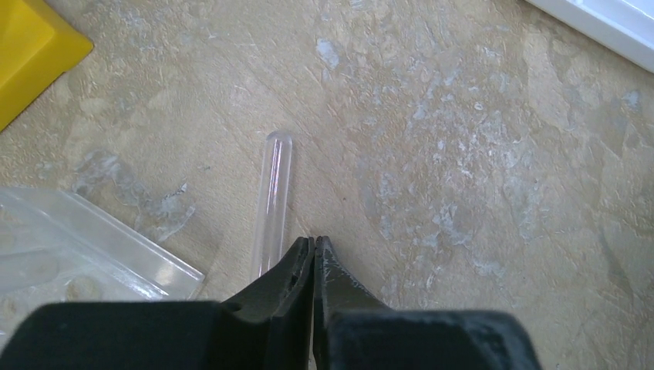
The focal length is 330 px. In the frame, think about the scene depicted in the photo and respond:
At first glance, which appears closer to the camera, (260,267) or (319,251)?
(319,251)

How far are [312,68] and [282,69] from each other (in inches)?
0.57

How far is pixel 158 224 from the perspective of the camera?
0.503ft

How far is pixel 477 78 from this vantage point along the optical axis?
0.525 feet

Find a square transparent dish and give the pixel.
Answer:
(85,250)

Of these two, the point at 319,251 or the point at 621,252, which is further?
the point at 621,252

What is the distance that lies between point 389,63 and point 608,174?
11.8 centimetres

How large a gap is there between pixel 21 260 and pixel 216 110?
0.369 feet

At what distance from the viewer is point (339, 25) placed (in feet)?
0.529

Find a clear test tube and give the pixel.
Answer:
[274,200]

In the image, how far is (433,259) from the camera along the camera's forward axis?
0.154m

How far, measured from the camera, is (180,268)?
0.150m

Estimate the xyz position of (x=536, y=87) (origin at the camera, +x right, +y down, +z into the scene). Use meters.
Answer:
(0.100, -0.049, 0.160)

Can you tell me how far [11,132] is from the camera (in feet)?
0.511

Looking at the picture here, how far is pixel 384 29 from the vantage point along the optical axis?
0.161 m

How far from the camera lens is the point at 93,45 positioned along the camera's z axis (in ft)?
0.522

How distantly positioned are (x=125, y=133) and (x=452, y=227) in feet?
0.527

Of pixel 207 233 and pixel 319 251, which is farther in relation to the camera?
pixel 207 233

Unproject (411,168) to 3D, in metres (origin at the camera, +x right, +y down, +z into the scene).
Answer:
(0.038, -0.009, 0.157)
